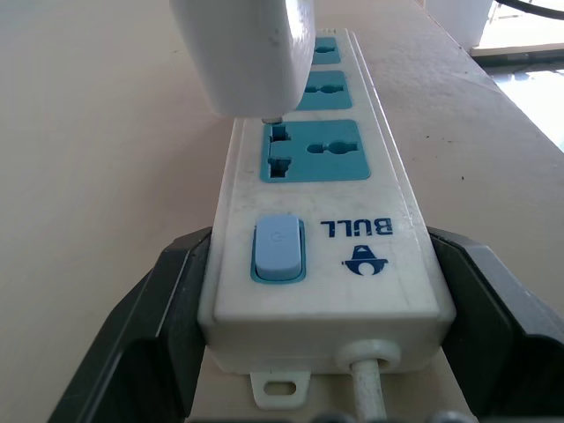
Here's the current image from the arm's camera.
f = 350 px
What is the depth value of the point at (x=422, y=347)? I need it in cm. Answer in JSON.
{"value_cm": 8.2}
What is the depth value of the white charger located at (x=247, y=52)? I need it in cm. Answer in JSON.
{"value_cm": 7.0}
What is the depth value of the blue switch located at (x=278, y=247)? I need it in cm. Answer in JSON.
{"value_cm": 8.4}
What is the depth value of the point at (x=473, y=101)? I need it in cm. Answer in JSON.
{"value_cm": 19.5}
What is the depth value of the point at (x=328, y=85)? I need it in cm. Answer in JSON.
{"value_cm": 14.2}
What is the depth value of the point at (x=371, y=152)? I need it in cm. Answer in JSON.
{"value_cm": 11.2}
